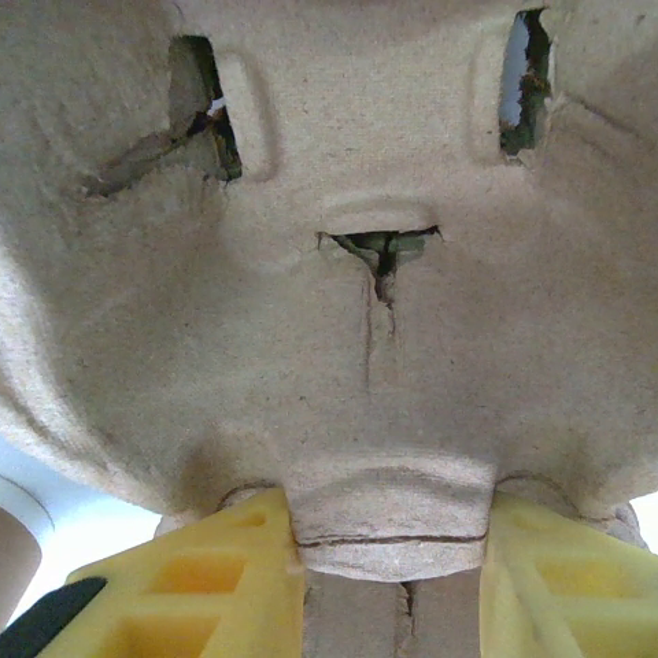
vertical distance from gripper axis to the top cup carrier @ (x=388, y=206) (tool frame)? I need it in centimeters.
Up by 4.9 cm
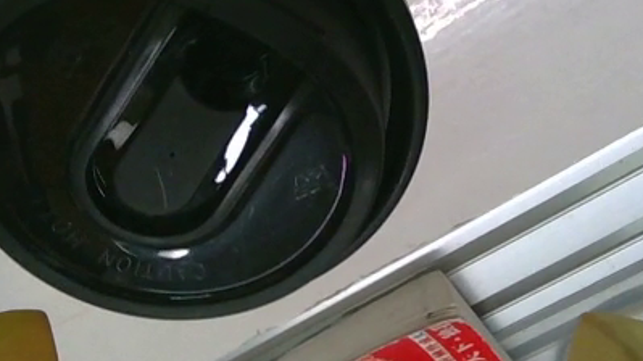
vertical distance from gripper axis to the black lid @ (x=173, y=79) (tool frame)? I need it in centimeters.
Up by 3.5 cm
